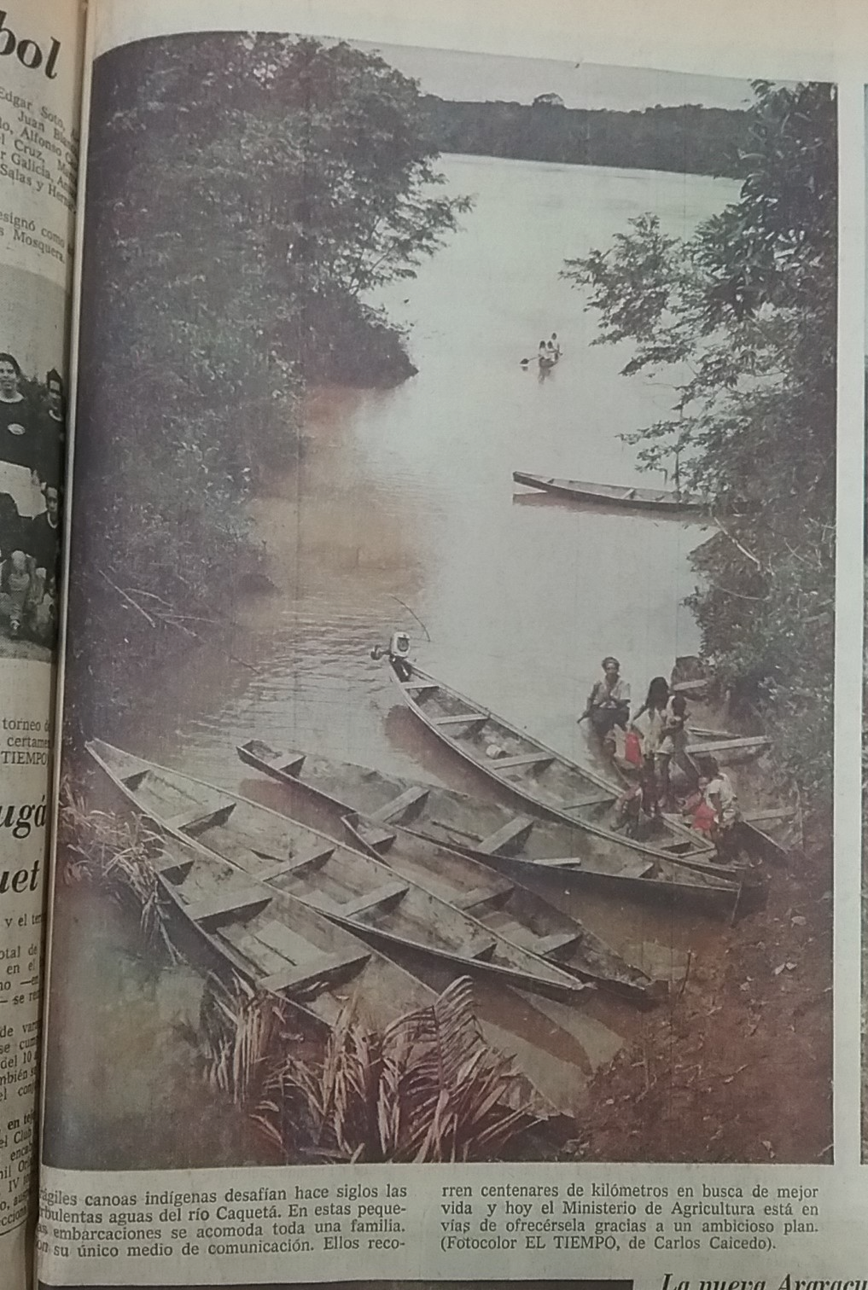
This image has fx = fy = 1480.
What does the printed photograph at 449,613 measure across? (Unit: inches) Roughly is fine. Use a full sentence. The printed photograph at 449,613 measures 10 in across.
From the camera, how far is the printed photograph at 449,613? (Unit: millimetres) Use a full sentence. Measured from the camera, the printed photograph at 449,613 is 472 mm away.
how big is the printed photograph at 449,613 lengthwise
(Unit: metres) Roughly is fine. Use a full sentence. End to end, the printed photograph at 449,613 spans about 0.35 m.
